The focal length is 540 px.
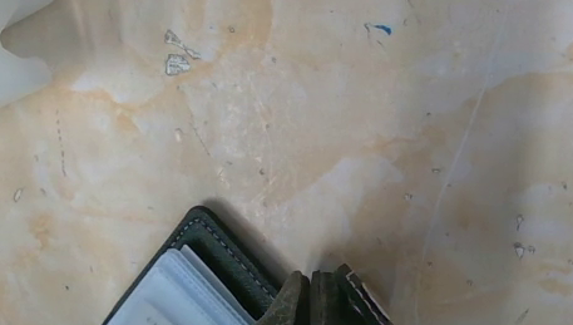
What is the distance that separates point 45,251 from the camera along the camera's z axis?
19.9 cm

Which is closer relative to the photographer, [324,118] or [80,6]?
[324,118]

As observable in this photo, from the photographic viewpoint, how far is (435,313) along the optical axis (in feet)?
0.45

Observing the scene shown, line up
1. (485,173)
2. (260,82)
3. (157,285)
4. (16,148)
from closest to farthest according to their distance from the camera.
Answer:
1. (485,173)
2. (260,82)
3. (157,285)
4. (16,148)

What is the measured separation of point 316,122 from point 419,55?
0.101ft

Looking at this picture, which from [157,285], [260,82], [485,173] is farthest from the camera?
[157,285]

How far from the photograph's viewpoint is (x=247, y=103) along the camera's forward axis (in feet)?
0.48

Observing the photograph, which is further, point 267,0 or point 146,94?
point 146,94

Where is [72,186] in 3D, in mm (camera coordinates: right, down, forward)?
(-70, 8, 184)

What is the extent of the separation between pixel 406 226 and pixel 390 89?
3.5 centimetres

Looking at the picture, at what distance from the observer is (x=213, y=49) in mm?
148

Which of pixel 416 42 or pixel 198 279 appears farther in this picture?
pixel 198 279

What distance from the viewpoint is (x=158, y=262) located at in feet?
0.54

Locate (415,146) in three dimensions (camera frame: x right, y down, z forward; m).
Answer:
(0.031, -0.004, 0.130)

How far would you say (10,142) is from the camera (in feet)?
0.63

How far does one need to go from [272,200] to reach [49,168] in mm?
83

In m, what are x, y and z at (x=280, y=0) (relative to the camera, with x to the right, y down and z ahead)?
(-0.001, -0.039, 0.136)

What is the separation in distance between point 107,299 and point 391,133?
0.12m

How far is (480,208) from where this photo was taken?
126 millimetres

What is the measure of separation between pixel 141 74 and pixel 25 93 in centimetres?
3.1

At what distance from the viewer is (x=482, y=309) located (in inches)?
5.20

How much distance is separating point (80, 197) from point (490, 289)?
0.13m

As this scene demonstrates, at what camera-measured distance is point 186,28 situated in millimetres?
149
